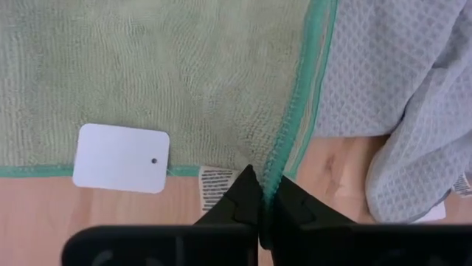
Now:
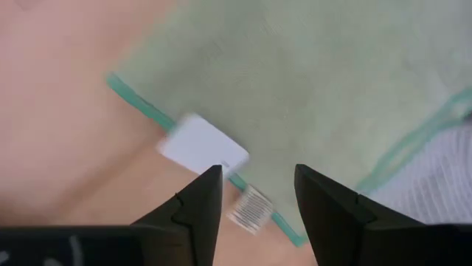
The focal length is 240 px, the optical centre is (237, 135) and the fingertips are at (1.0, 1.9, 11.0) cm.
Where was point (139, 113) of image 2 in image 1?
[40, 179]
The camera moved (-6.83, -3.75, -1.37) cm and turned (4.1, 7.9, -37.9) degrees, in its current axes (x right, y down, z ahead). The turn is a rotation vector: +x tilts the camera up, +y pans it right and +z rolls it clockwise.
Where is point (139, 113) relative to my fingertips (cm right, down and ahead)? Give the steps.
Match in image 1: (40, 179)
Lens distortion: small
Without the rotation = (40, 179) rotated by (-4.1, -7.9, 37.9) degrees = (-8, 43)
Shift in x = -8 - 139 = -147 px
Pixels from centre = -8 - 237 = -245 px
Depth = (focal length * move right - pixels from centre * move ahead) / shift = (240 * (-6.83) - (-245) * (-1.37)) / (-147) = (-1639.2 - 335.65) / (-147) = -1974.85 / (-147) = 13.4 cm
Right of the camera = (x - centre x) * depth / focal length = (139 - 237) * 13.4 / 240 = -5.5 cm
Down from the camera = (y - centre y) * depth / focal length = (113 - 135) * 13.4 / 240 = -1.2 cm
Offset = (right, down, depth) - fingertips = (-5.5, -1.2, 13.4) - (1.0, 1.9, 11.0) = (-6.5, -3.1, 2.4) cm
Is that point where the fingertips would close? no
